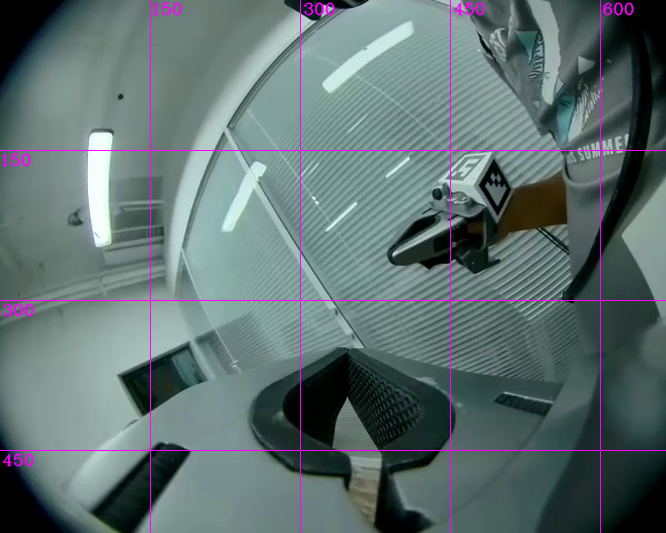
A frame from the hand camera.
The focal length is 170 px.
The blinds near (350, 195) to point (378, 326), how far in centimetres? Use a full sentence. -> The actual distance between the blinds near (350, 195) and point (378, 326) is close to 47.6 cm.
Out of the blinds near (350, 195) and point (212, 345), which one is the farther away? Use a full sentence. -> Looking at the blinds near (350, 195) and point (212, 345), the one further back is point (212, 345).
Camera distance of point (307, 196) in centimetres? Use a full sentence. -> The depth of point (307, 196) is 61.9 cm.
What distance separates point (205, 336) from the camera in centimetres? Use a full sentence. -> From the lens, point (205, 336) is about 153.9 cm away.
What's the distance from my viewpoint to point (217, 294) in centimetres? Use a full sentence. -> The distance from the camera to point (217, 294) is 111.8 cm.
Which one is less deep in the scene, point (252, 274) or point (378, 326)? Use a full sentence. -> Between point (252, 274) and point (378, 326), the one that comes first in depth is point (378, 326).
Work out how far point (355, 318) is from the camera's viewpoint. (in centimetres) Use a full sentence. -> The picture puts point (355, 318) at a depth of 61.8 cm.
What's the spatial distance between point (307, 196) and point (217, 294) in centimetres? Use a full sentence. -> The segment joining point (307, 196) and point (217, 294) has a length of 102.9 cm.
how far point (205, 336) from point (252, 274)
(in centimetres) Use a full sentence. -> The distance of point (205, 336) from point (252, 274) is about 140.4 cm.
